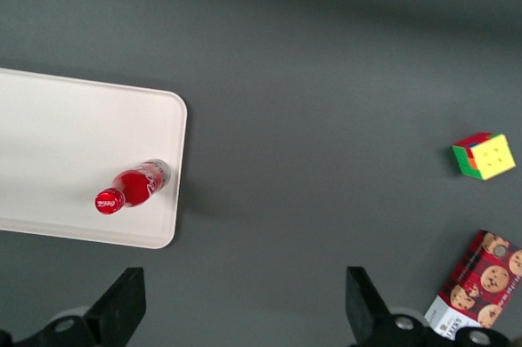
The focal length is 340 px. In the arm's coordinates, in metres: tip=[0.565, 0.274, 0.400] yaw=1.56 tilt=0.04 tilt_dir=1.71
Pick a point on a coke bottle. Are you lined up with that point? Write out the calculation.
Coke bottle: pixel (135, 184)
Where the gripper would land: (248, 157)
Offset right in the image ~ -0.146 m
Offset up in the image ~ -0.016 m
Image right, in the arm's axes = (cos(yaw), sin(yaw)) = (cos(1.56), sin(1.56)) = (0.011, 1.000)
Image up, in the arm's axes = (-sin(yaw), cos(yaw)) = (-1.000, 0.011)
Move = offset right * image right + offset up * image up = -0.146 * (0.011, 1.000) + (-0.016) * (-1.000, 0.011) = (0.014, -0.146) m
Goal = tip + move = (0.565, 0.274) + (0.014, -0.146) = (0.579, 0.128) m
Length of the move = sqrt(0.014**2 + (-0.146)**2) = 0.147 m
Lined up (within 0.02 m)? 0.147 >= 0.02, so no
